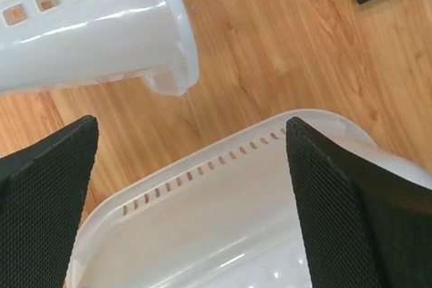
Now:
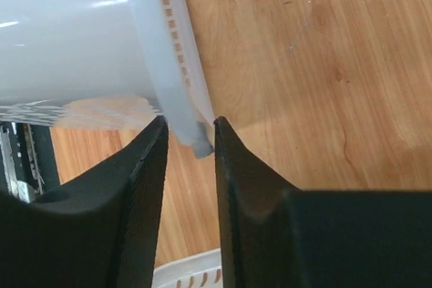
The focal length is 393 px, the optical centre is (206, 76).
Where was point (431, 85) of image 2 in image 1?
[291, 27]
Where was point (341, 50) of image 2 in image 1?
[229, 7]
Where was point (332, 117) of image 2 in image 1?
[228, 58]
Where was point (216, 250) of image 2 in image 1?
[152, 174]
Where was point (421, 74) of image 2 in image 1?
[284, 20]
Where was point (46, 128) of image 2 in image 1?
out of view
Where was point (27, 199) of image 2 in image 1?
out of view
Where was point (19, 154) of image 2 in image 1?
out of view
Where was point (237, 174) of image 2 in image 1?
on the gripper
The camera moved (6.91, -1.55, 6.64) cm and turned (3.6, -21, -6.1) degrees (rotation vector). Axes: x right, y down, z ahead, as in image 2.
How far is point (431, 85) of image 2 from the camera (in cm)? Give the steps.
Match in image 1: (291, 27)
Lens distortion: small
With the camera's turn undone = (291, 27) rotated by (-3.6, 21, 6.1) degrees = (466, 65)
Disparity in x = 466 - 431 = 35 px
Pixels from centre = 466 - 206 = 260 px
Depth = (focal length * move right - pixels from centre * move ahead) / disparity = (393 * 6.91 - 260 * 6.64) / 35 = (2715.63 - 1726.4) / 35 = 989.23 / 35 = 28.3 cm
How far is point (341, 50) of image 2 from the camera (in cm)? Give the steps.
Match in image 1: (229, 7)
Lens distortion: small
With the camera's turn undone = (229, 7) rotated by (-3.6, 21, 6.1) degrees = (390, 38)
Disparity in x = 390 - 341 = 49 px
Pixels from centre = 390 - 206 = 184 px
Depth = (focal length * move right - pixels from centre * move ahead) / disparity = (393 * 6.91 - 184 * 6.64) / 49 = (2715.63 - 1221.76) / 49 = 1493.87 / 49 = 30.5 cm
